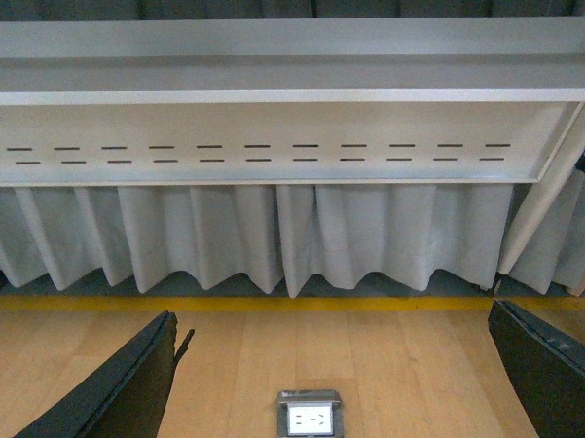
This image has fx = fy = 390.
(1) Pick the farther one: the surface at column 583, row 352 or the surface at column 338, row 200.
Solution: the surface at column 338, row 200
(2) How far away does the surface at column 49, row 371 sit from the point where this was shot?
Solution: 78.4 cm
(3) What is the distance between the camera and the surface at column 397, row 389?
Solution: 74.5 cm
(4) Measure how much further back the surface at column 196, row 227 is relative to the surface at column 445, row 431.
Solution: 18.4 cm
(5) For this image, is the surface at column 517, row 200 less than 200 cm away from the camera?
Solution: yes
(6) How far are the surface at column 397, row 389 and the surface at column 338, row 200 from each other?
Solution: 40.3 cm
